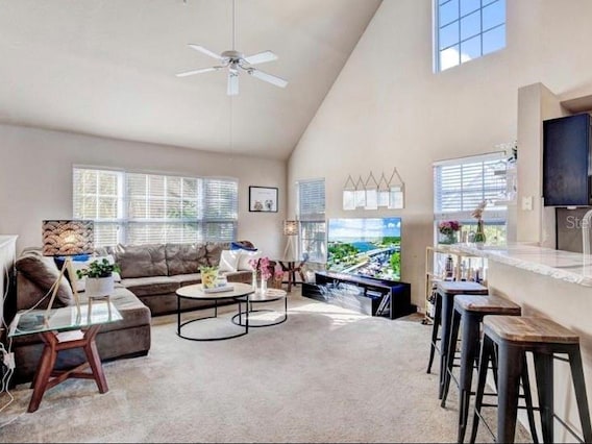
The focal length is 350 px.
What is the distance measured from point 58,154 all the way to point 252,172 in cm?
312

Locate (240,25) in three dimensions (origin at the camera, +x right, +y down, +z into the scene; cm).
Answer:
(-69, -245, 441)

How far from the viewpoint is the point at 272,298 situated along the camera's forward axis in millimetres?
4130

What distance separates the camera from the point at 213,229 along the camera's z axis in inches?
256

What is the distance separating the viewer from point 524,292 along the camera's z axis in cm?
205

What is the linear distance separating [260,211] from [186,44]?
333 centimetres

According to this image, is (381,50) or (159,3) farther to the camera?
(381,50)

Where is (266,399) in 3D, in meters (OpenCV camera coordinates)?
(-0.20, 1.23, 2.45)

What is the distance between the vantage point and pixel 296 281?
6.63m

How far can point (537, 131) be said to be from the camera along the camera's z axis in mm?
2787

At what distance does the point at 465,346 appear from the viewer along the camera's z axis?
200 centimetres

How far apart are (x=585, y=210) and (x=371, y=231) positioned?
103 inches

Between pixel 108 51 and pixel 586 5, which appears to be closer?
pixel 586 5

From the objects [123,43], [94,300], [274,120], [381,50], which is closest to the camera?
[94,300]

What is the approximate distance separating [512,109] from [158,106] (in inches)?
181

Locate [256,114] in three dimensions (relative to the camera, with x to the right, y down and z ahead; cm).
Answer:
(-65, -181, 591)

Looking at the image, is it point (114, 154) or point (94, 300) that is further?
point (114, 154)

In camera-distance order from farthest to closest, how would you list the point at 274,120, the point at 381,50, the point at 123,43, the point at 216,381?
the point at 274,120, the point at 381,50, the point at 123,43, the point at 216,381

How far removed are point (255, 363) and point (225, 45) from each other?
386 cm

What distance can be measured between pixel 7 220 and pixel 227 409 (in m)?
4.28

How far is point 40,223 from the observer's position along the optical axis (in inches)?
194

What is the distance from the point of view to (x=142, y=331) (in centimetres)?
329

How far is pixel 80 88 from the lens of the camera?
4548 millimetres
